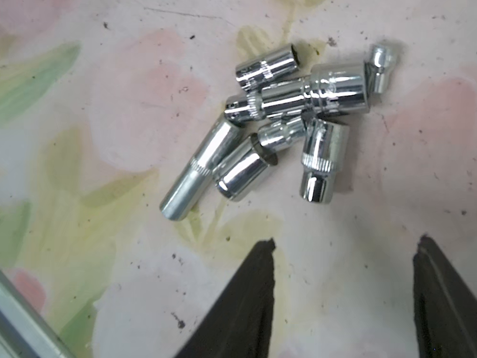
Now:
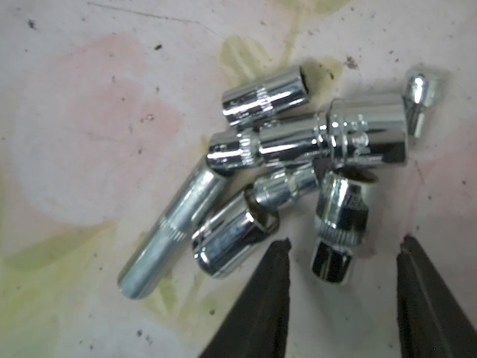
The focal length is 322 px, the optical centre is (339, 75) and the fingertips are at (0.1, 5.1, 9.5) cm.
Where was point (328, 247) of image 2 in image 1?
[313, 174]
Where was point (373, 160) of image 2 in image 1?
[342, 106]
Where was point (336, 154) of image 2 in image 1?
[315, 104]
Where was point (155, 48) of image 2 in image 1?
[190, 38]
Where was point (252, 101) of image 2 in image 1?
[257, 70]
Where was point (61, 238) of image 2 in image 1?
[120, 182]
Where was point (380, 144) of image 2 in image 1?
[345, 93]
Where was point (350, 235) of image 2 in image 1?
[329, 163]
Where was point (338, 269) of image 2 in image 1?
[320, 190]
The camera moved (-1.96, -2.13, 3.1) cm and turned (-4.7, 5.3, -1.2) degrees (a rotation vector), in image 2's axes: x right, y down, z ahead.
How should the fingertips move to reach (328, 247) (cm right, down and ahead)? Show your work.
Same point in image 1: (313, 174)
Lens distortion: small
With the camera's turn undone = (313, 174) rotated by (4.7, -5.3, 1.2) degrees = (282, 146)
Parallax in y = 146 - 247 = -101 px
Pixels from centre = 146 - 75 = 71 px
Depth = (focal length · move down - pixels from centre · move ahead) / parallax = (322 · (-2.13) - 71 · 3.1) / (-101) = (-685.86 - 220.1) / (-101) = -905.96 / (-101) = 9.0 cm
Right of the camera ≈ -0.3 cm
Down from the camera ≈ 4.5 cm
From the fingertips = (right, down, depth) - fingertips = (-0.3, 4.5, 9.0) - (0.1, 5.1, 9.5) = (-0.4, -0.6, -0.5) cm
Would the fingertips close on that exact spot? yes
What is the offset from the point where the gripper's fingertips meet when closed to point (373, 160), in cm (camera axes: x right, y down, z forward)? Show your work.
Same point in image 1: (342, 106)
Lens distortion: small
With the camera's turn undone = (342, 106) rotated by (4.7, -5.3, 1.2) degrees = (312, 79)
Parallax in y = 79 - 160 = -81 px
Pixels from centre = 79 - 75 = 4 px
Depth = (focal length · move down - pixels from centre · move ahead) / parallax = (322 · (-2.13) - 4 · 3.1) / (-81) = (-685.86 - 12.4) / (-81) = -698.26 / (-81) = 8.6 cm
Right of the camera ≈ 0.9 cm
Down from the camera ≈ 2.1 cm
From the fingertips = (right, down, depth) - fingertips = (0.9, 2.1, 8.6) - (0.1, 5.1, 9.5) = (0.8, -3.0, -0.9) cm
Would the fingertips close on that exact spot? no
